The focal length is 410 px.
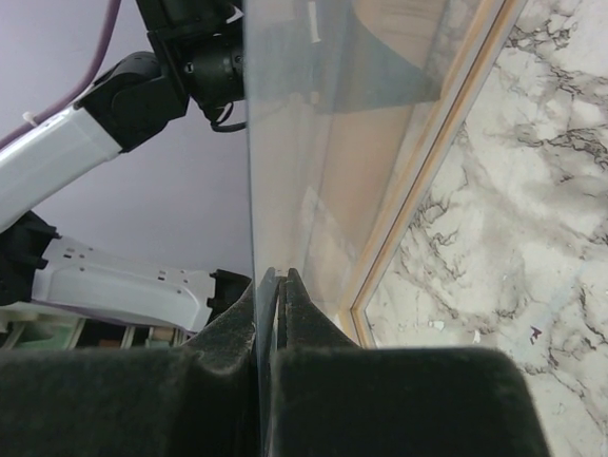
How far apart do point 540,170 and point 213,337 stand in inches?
8.89

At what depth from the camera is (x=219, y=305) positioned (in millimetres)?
505

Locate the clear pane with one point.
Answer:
(309, 125)

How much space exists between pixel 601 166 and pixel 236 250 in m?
0.709

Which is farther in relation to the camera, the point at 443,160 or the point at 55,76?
the point at 55,76

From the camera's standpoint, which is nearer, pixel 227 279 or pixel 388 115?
pixel 388 115

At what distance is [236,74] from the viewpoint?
35.2 centimetres

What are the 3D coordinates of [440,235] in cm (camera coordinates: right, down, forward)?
(10.6, 0.6, 32.2)

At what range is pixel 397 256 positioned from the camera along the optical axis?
0.383 metres

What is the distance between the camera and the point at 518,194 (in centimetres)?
25.1

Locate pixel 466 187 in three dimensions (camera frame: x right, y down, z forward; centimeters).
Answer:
(11.8, -3.0, 30.1)

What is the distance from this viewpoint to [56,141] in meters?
0.368

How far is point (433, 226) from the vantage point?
33.3 centimetres

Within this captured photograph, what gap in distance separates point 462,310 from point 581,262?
94 millimetres

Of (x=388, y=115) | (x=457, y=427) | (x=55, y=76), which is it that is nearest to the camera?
(x=457, y=427)

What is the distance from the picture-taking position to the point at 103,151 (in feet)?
1.245

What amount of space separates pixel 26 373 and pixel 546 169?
0.261 meters

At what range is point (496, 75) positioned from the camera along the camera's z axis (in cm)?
28.8
